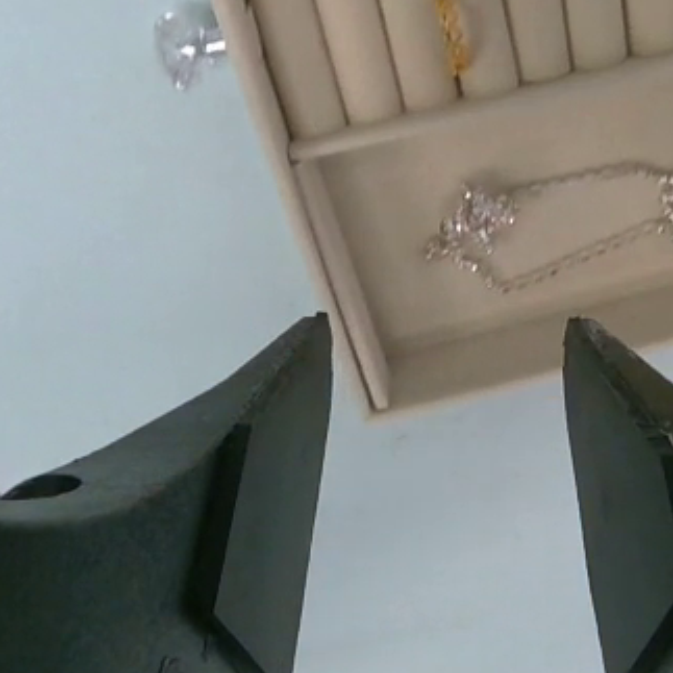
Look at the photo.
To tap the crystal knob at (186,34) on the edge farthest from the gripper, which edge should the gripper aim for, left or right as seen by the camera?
left
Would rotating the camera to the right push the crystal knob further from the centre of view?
yes
